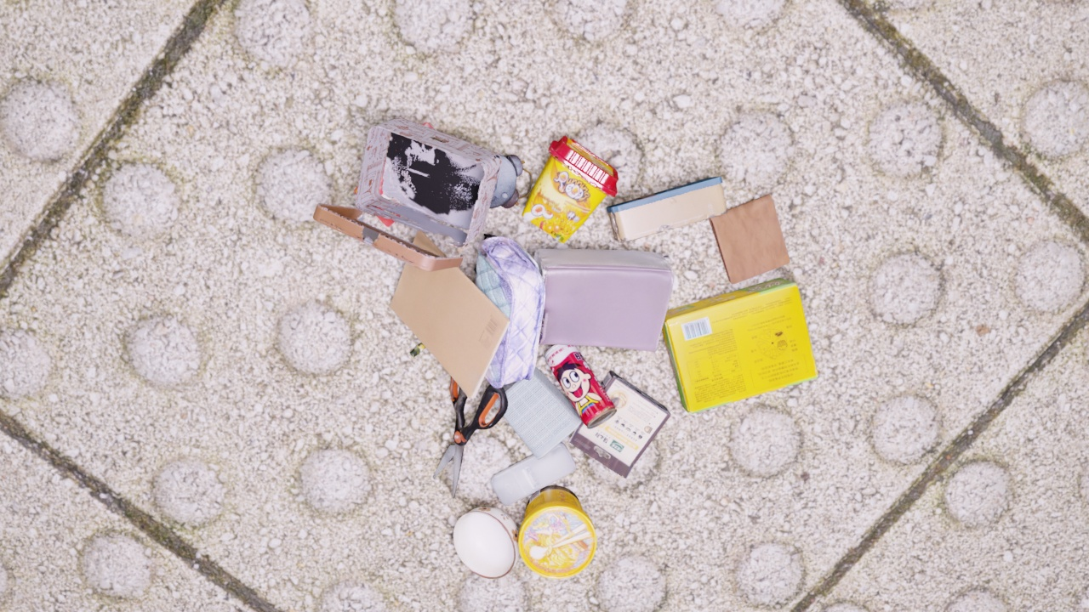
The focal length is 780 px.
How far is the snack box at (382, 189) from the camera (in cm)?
116.6
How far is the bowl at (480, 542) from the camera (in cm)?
124.1
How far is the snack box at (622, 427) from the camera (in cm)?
123.0
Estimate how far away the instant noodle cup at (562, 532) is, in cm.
122.3
